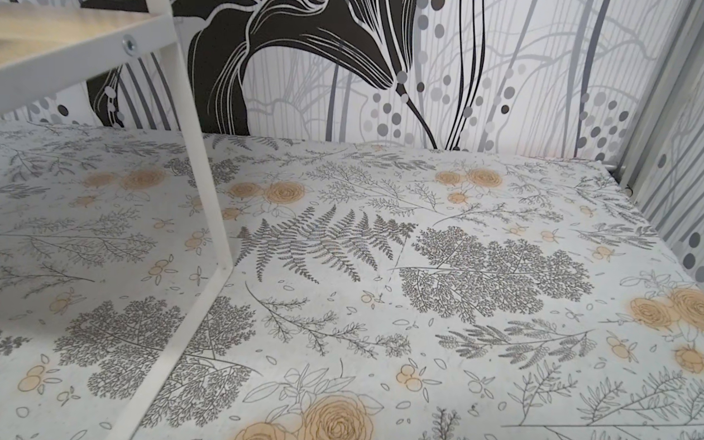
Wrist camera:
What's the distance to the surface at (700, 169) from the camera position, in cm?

35.3 centimetres

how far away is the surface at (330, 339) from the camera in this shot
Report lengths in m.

0.245 metres

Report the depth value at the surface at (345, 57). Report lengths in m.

0.446 metres

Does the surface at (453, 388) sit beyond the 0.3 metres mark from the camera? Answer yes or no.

no

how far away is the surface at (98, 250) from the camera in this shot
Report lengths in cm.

32.2 centimetres

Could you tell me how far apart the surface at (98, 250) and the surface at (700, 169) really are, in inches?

22.1 inches

